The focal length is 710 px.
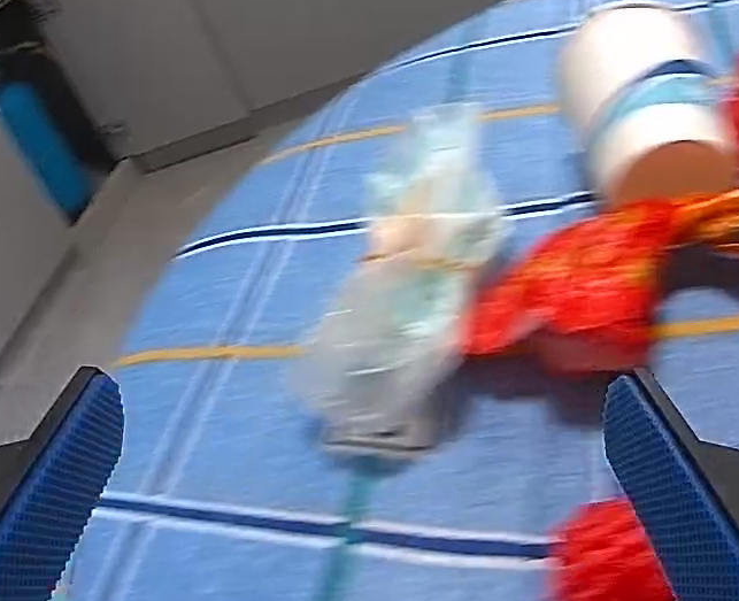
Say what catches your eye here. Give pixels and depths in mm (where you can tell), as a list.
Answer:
- clear plastic bag [407, 287]
- white paper cup [648, 115]: 227 mm
- red wrapper [579, 293]: 204 mm

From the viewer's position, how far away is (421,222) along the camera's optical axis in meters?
0.253

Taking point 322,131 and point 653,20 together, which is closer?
point 653,20

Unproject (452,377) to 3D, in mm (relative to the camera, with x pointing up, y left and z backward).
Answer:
(-27, -29, -248)

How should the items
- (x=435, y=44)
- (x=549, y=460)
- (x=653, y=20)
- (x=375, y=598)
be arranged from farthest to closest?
(x=435, y=44)
(x=653, y=20)
(x=549, y=460)
(x=375, y=598)

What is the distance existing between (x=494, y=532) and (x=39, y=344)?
1695 mm

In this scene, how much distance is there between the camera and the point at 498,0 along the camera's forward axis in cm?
172.7

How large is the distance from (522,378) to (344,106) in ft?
0.845

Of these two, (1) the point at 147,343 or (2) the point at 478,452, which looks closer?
(2) the point at 478,452

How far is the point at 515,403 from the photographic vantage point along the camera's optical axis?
229mm

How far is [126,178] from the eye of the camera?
7.078 feet

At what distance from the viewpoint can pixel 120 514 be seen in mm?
242

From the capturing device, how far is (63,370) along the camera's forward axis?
1.529 metres

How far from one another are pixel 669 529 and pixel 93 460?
0.276 feet

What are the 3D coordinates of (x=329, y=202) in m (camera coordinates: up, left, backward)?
(0.049, 0.020, -0.358)

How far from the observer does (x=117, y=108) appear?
81.88 inches

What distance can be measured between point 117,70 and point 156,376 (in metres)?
1.950

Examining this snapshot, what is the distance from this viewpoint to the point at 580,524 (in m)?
0.164
